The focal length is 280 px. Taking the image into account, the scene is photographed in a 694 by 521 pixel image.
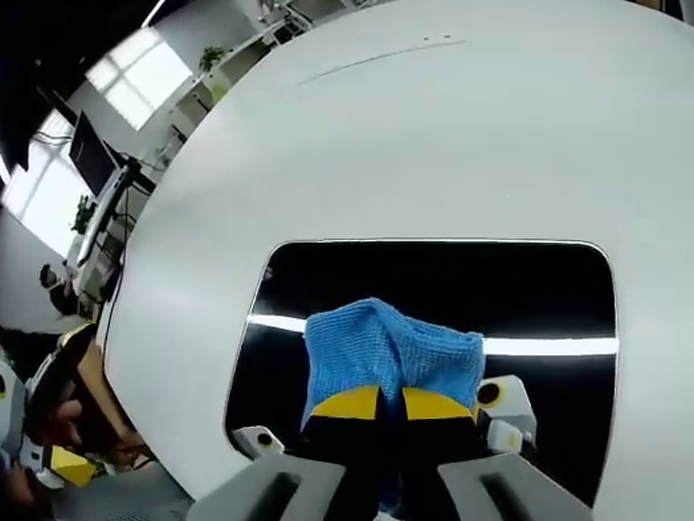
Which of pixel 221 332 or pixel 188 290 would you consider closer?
pixel 221 332

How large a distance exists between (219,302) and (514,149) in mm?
268

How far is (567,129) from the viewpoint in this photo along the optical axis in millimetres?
146

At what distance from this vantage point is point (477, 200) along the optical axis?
0.515 feet

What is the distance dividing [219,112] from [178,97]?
4.542 meters

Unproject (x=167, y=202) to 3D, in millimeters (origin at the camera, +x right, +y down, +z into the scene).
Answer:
(-357, -114, 460)

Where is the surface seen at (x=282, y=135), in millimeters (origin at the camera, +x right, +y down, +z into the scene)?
(-85, -158, 325)

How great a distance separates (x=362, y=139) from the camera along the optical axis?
0.241m

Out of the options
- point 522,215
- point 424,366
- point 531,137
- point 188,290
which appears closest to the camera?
point 424,366

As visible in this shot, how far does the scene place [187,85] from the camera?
3.536 m

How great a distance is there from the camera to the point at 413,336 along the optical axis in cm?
10.0

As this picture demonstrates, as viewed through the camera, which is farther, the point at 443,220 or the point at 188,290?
the point at 188,290

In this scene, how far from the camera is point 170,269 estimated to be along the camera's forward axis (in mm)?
311

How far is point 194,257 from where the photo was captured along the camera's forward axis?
0.288m

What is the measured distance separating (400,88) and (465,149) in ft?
0.461

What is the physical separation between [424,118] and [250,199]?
0.191 m

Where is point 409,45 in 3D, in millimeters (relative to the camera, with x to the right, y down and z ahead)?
(86, -331, 326)

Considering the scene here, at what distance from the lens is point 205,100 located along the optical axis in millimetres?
3645

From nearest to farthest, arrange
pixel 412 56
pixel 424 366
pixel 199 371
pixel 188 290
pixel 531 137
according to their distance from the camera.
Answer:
pixel 424 366 → pixel 531 137 → pixel 199 371 → pixel 188 290 → pixel 412 56

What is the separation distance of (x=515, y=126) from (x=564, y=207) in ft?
0.280

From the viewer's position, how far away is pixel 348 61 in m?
0.381

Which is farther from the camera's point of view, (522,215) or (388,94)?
(388,94)

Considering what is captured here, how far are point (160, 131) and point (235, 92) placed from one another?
14.189 ft
